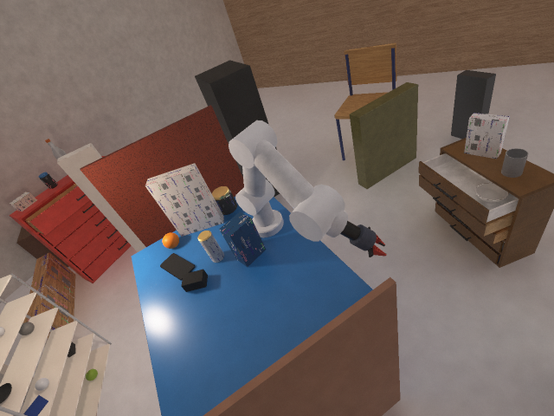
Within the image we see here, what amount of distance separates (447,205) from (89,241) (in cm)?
263.2

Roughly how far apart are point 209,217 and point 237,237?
1.075 feet

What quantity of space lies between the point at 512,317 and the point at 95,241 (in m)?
2.870

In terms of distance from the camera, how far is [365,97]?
2.644 metres

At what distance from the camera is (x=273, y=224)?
1.170 meters

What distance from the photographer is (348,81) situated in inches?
105.34

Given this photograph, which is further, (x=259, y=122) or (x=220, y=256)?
(x=220, y=256)

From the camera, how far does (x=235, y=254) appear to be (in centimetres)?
108.9

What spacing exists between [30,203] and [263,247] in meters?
2.011

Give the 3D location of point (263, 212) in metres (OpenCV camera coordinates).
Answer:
(-0.051, 0.018, 1.129)

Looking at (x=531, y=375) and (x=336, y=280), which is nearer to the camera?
(x=336, y=280)

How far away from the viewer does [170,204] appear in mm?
1218

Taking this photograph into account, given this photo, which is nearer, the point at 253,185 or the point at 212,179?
the point at 253,185

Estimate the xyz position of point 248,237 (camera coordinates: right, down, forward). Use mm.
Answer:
(-102, 102, 1042)

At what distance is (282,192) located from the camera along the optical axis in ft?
2.646

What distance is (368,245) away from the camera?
2.621 ft

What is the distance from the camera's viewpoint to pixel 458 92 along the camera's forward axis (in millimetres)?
2379
